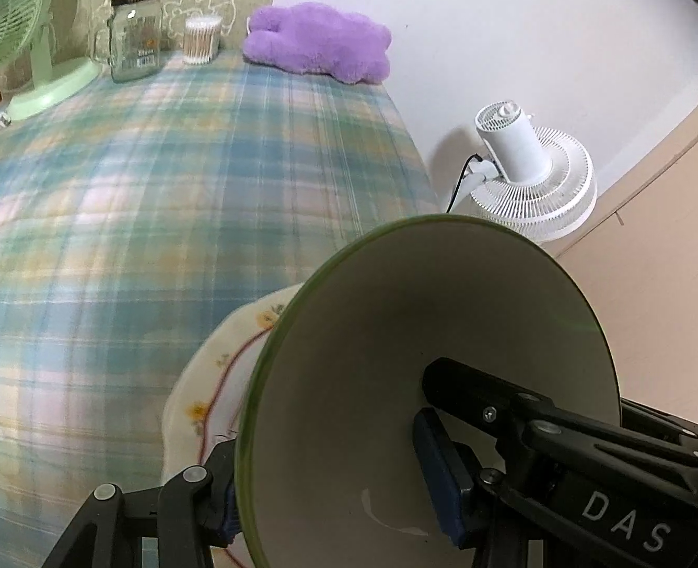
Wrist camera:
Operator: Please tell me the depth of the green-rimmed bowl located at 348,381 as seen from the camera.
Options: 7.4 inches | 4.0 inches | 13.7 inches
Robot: 4.0 inches
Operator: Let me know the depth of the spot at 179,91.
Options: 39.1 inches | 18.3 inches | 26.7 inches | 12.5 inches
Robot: 12.5 inches
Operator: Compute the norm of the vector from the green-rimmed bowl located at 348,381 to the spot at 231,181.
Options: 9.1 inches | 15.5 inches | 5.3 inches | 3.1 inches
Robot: 9.1 inches
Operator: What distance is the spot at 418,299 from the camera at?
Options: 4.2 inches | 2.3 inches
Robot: 4.2 inches
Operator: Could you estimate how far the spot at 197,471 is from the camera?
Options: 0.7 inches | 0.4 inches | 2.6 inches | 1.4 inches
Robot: 2.6 inches
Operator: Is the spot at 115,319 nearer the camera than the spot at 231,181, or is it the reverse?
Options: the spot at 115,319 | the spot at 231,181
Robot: the spot at 115,319
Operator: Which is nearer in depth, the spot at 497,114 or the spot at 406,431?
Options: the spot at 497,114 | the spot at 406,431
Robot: the spot at 406,431
